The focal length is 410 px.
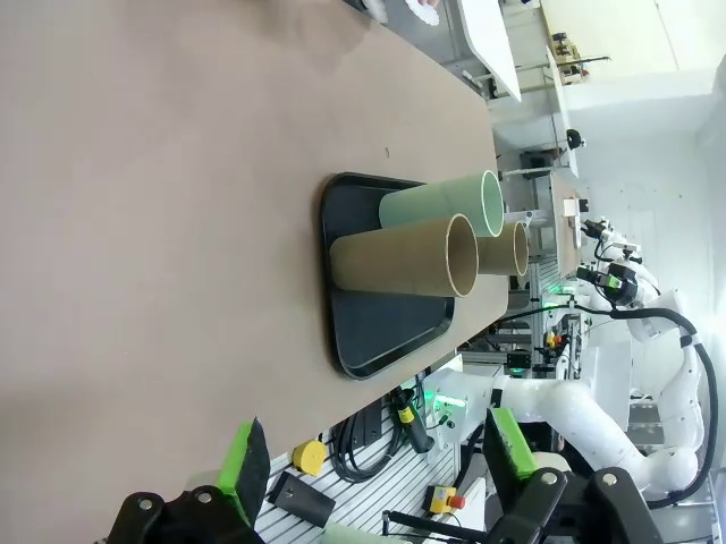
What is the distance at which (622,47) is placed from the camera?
3.230 metres

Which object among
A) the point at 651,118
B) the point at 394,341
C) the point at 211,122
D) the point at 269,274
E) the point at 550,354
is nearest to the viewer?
the point at 211,122

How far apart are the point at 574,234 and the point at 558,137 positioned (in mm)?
1434

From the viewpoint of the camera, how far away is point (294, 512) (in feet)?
1.935

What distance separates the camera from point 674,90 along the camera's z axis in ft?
8.592

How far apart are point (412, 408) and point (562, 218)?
71.10 inches

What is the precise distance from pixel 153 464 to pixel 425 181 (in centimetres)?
59.9

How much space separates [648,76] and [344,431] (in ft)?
13.015

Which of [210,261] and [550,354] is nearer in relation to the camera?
[210,261]

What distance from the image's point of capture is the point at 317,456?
25.07 inches

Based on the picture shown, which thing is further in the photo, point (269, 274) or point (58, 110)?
point (269, 274)

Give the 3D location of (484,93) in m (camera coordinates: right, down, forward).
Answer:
(1.295, -1.890, 3.841)

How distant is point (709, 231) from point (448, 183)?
4.912 m

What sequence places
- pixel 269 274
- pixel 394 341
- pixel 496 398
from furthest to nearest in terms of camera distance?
pixel 496 398 → pixel 394 341 → pixel 269 274

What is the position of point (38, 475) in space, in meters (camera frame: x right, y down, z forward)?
(-0.240, 0.149, 0.210)

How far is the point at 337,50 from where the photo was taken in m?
0.515

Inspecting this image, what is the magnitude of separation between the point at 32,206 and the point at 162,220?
0.380ft

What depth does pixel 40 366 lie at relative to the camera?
227 mm

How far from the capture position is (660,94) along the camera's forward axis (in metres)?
2.713

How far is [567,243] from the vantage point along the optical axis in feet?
7.622

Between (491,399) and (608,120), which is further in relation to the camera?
(608,120)

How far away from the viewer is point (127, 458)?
27.6cm

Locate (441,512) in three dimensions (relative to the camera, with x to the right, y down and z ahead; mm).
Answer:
(216, 627, 945)
